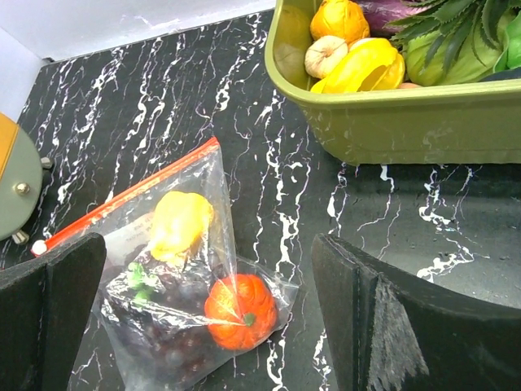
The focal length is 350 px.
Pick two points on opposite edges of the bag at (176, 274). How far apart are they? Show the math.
True size ≈ 23.2 cm
Endpoints: (129, 190), (225, 361)
Apparent size = √((225 - 129)² + (361 - 190)²) = 196 px
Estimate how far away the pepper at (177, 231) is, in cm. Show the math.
True size ≈ 8.4 cm
Endpoints: (167, 262), (190, 193)
Apparent size = √((190 - 167)² + (262 - 193)²) = 73 px
Depth = focal length · true size / apparent size = 350 · 8.4 / 73 = 40.3 cm
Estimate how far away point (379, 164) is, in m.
0.42
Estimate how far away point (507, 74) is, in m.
0.26
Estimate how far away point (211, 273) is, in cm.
37.7
